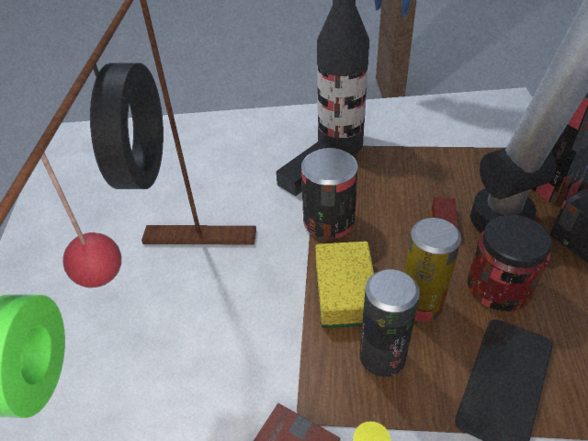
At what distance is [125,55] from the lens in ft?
7.996

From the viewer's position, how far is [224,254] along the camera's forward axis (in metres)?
0.751

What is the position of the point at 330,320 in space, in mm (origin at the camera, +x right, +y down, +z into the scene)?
(43, 119, 645)

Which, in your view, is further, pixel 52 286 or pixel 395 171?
pixel 395 171

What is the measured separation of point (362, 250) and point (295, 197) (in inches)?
6.87

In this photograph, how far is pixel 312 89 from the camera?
2.177 m

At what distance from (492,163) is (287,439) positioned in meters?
0.420

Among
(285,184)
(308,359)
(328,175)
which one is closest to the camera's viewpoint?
(308,359)

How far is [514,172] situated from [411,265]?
7.47 inches

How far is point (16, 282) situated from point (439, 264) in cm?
55.4

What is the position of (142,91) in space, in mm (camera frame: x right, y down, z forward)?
(-134, -115, 481)

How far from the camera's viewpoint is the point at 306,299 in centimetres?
69.0

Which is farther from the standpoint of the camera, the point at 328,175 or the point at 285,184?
the point at 285,184

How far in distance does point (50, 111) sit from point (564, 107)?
2027 millimetres

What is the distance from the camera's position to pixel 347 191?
70.1 centimetres

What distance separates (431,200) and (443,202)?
0.037 metres

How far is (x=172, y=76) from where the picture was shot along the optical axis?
2291 mm

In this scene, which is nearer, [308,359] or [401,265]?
[308,359]

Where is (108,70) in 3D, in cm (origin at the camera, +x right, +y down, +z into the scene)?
(-14.7, -12.0, 43.0)

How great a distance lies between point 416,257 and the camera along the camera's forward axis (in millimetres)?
585

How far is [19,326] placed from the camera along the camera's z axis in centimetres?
28.5

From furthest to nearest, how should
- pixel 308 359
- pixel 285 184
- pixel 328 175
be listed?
pixel 285 184 → pixel 328 175 → pixel 308 359

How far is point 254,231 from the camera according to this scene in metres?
0.767
